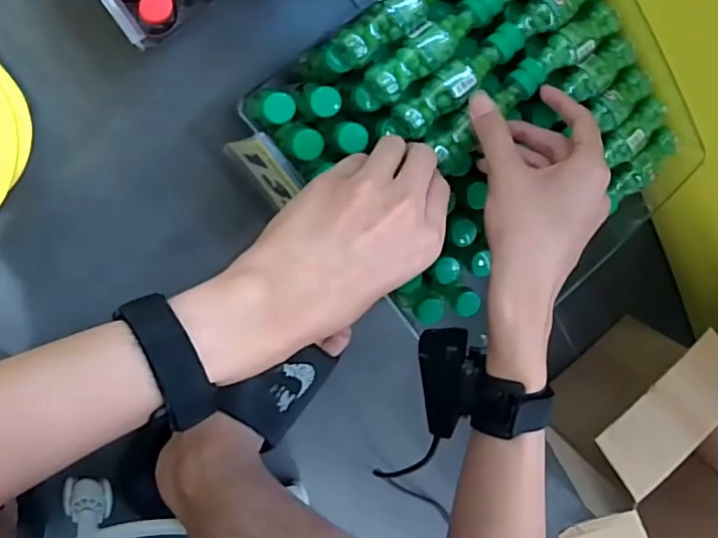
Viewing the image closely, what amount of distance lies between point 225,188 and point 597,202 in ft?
0.95

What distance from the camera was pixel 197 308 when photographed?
0.28m

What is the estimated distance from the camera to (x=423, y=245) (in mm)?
336

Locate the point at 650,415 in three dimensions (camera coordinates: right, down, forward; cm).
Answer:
(25.1, 11.9, 47.7)

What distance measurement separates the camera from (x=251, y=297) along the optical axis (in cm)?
29.2

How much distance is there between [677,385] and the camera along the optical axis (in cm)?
47.7

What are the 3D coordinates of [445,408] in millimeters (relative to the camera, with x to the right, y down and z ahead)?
(59, 92, 403)

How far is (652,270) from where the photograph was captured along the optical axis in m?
0.66

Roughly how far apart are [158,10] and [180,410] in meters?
0.24

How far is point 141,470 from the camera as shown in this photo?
507 millimetres

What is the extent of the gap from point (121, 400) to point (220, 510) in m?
0.14

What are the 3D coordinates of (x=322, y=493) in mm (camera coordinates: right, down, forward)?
(-34, 225, 594)

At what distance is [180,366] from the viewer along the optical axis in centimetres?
26.7

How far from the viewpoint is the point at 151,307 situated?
27.9cm

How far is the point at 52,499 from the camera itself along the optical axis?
0.51 m
